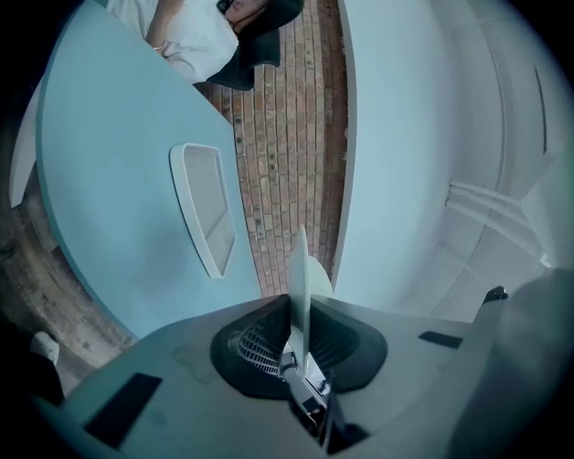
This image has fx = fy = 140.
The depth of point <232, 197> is 62.4cm.
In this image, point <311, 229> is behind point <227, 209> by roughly 55.3cm.
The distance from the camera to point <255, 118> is 63.8cm.
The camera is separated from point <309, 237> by 104.7cm.
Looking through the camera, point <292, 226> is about 98.0cm away.
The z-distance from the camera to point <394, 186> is 81.0cm.
